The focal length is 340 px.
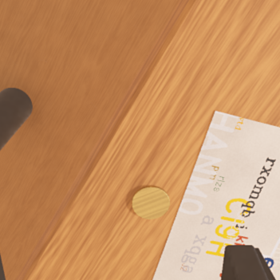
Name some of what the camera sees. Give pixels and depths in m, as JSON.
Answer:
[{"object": "coin", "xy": [150, 202], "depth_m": 0.161}]

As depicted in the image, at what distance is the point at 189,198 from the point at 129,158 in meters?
0.036

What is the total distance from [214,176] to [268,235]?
46 mm

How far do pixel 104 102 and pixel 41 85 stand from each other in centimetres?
16.1

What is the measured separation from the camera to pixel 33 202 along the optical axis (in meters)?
0.969

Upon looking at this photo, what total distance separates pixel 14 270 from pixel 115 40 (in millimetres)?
779

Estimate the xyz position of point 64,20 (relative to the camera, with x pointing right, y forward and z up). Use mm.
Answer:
(-173, 776, 274)

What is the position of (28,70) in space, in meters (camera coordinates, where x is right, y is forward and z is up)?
(-0.269, 0.820, 0.167)

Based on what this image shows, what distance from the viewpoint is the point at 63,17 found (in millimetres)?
773

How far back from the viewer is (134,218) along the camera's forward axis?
167mm

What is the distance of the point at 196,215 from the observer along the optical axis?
166 mm

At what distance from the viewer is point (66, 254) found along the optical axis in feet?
0.575

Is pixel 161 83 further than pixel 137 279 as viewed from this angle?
No

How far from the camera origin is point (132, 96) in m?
0.144

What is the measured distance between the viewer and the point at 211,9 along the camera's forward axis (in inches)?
5.09

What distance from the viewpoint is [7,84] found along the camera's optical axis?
2.734ft
